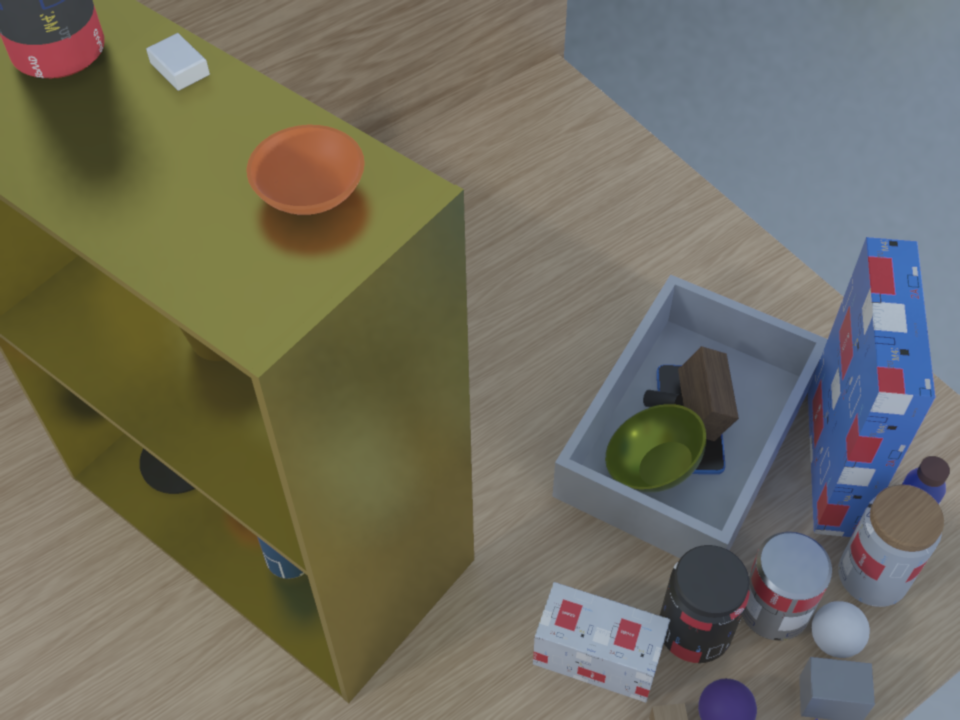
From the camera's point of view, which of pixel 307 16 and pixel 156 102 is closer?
pixel 156 102

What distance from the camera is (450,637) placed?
1.270m

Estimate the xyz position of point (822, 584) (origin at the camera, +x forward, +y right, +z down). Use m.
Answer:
(1.182, 0.334, 0.219)

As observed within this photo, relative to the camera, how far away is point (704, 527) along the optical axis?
4.129ft

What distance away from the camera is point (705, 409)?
135.7 cm

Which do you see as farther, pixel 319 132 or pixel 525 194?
pixel 525 194

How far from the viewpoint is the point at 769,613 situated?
3.997 feet

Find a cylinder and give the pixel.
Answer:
(661, 398)

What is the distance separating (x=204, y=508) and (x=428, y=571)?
294mm

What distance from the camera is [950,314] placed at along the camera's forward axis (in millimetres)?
2317

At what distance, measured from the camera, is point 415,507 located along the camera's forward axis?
3.591 feet

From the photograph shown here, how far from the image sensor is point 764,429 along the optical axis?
4.634ft

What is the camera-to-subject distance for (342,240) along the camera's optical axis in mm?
823

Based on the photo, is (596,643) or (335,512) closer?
(335,512)

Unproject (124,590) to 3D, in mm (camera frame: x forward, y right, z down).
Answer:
(1305, -383, 248)

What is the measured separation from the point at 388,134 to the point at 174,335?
2.115 feet

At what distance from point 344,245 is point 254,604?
0.593 meters

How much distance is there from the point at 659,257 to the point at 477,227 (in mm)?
242
